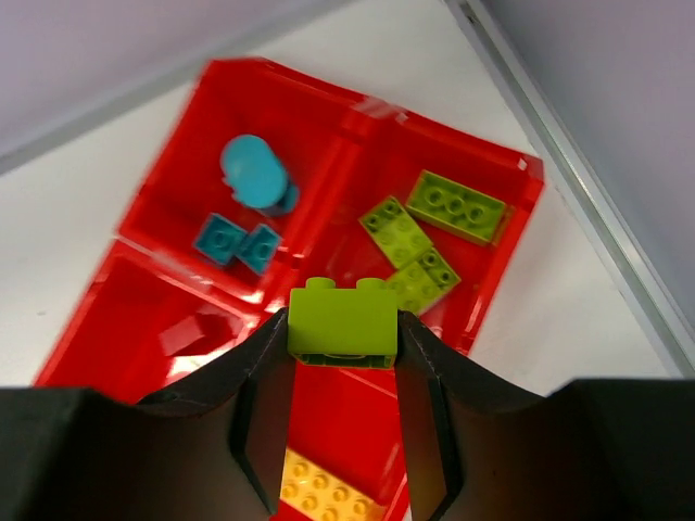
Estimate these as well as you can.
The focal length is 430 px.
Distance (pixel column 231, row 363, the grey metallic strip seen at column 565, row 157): 34.3 cm
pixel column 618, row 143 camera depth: 31.7 cm
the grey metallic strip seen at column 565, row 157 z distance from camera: 34.8 cm
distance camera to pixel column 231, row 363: 9.5 cm
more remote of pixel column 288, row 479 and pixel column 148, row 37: Pixel column 148, row 37
